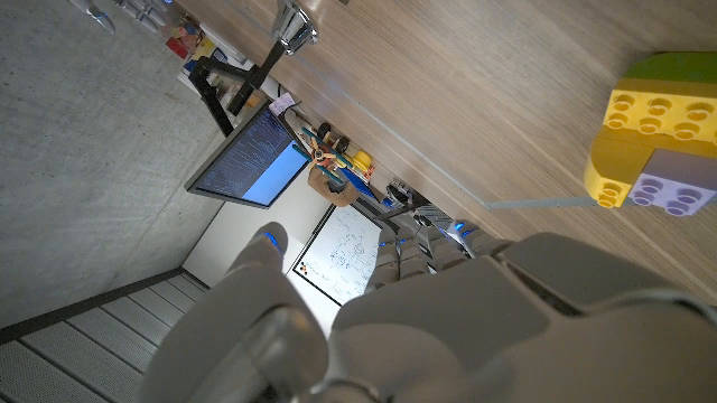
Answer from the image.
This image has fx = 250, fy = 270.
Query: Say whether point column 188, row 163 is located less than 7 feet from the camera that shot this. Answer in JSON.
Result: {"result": true}
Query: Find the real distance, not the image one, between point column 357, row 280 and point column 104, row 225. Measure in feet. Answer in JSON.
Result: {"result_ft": 5.6}
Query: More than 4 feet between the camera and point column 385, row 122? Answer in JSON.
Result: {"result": false}
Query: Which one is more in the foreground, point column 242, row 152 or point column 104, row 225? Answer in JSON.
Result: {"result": "point column 242, row 152"}
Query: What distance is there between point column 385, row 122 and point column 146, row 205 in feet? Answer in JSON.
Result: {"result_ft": 5.6}
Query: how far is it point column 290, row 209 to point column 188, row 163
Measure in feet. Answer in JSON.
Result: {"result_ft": 3.0}
